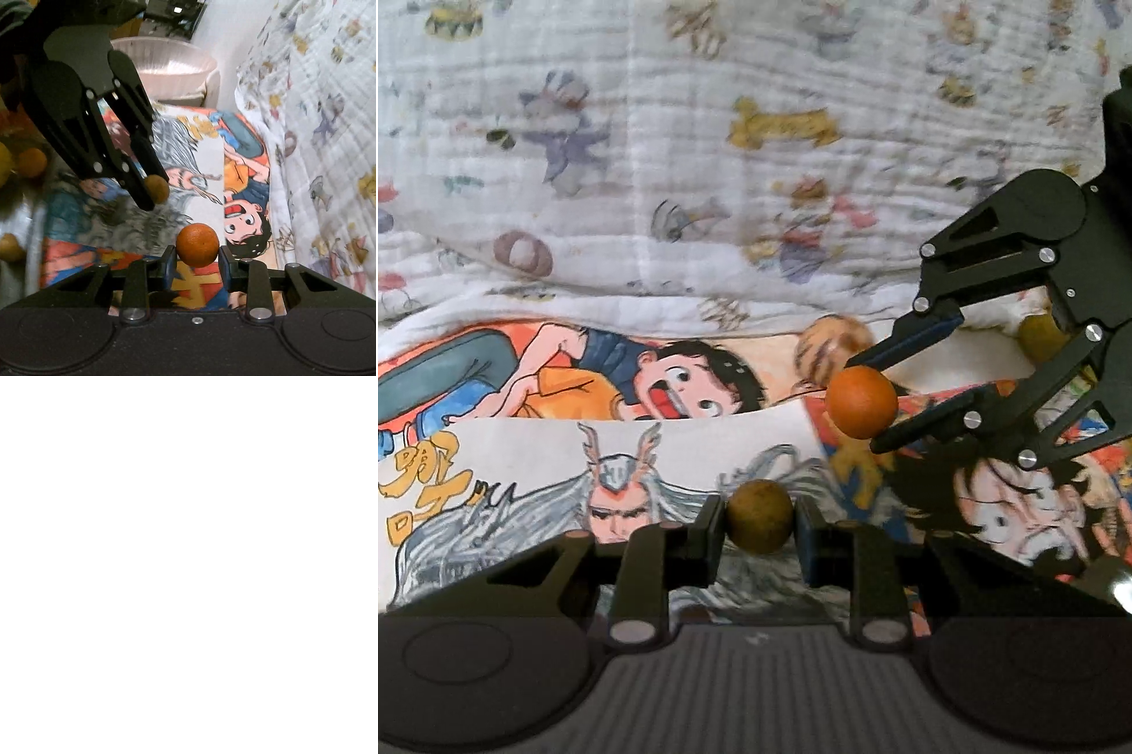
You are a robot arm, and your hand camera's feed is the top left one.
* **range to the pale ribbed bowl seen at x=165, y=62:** 104.6 cm
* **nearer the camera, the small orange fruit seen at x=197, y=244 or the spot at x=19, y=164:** the small orange fruit seen at x=197, y=244
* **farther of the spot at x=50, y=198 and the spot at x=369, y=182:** the spot at x=50, y=198
